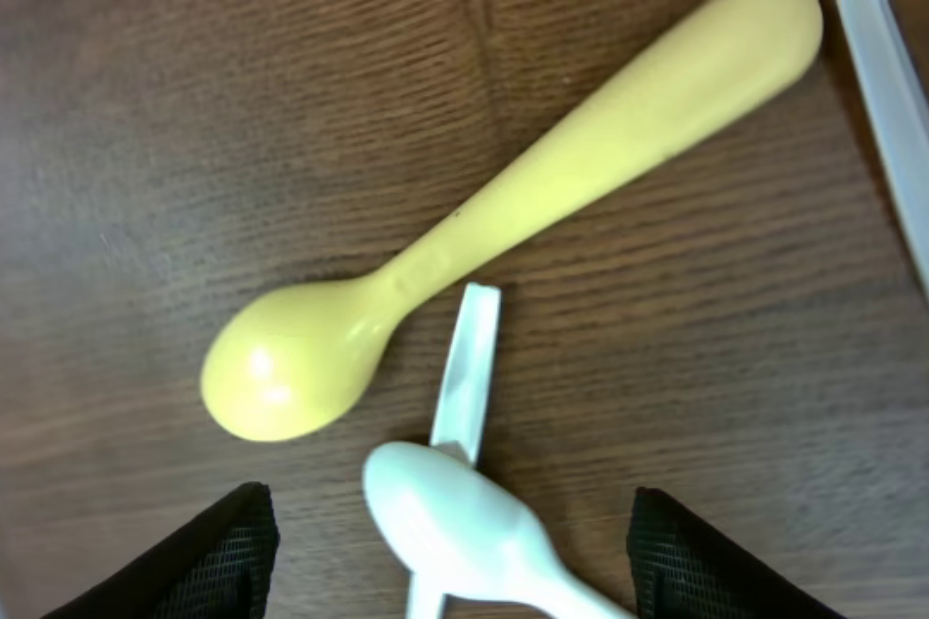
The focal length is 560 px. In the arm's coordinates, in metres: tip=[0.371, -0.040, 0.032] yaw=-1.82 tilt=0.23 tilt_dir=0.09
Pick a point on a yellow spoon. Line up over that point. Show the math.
Yellow spoon: pixel (293, 355)
Where the gripper would land: (464, 418)
Offset right in the picture ≈ -0.038 m
Offset up in the picture ≈ 0.017 m
Picture right, in the arm's axes = (cos(yaw), sin(yaw)) = (cos(-1.82), sin(-1.82)) = (-0.247, -0.969)
Picture up, in the arm's axes = (-sin(yaw), cos(yaw)) = (0.969, -0.247)
Move = offset right × picture right + offset up × picture up = -0.038 × (-0.247, -0.969) + 0.017 × (0.969, -0.247) = (0.026, 0.033) m
Target = tip + move = (0.371, -0.040) + (0.026, 0.033) = (0.397, -0.007) m
Distance to move = √(0.026² + 0.033²) = 0.042 m
Lined up before the move (within 0.02 m)? 0.042 ≥ 0.02, so no
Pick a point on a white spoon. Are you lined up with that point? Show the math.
White spoon: pixel (465, 535)
Where the gripper would land: (464, 418)
Offset right in the picture ≈ 0.000 m
Offset up in the picture ≈ -0.025 m
Picture right, in the arm's axes = (cos(yaw), sin(yaw)) = (cos(-1.82), sin(-1.82)) = (-0.247, -0.969)
Picture up, in the arm's axes = (-sin(yaw), cos(yaw)) = (0.969, -0.247)
Move = offset right × picture right + offset up × picture up = 0.000 × (-0.247, -0.969) + (-0.025) × (0.969, -0.247) = (-0.024, 0.006) m
Target = tip + move = (0.371, -0.040) + (-0.024, 0.006) = (0.347, -0.034) m
Distance to move = √((-0.024)² + 0.006²) = 0.025 m
Lined up (within 0.02 m)? 0.025 ≥ 0.02, so no
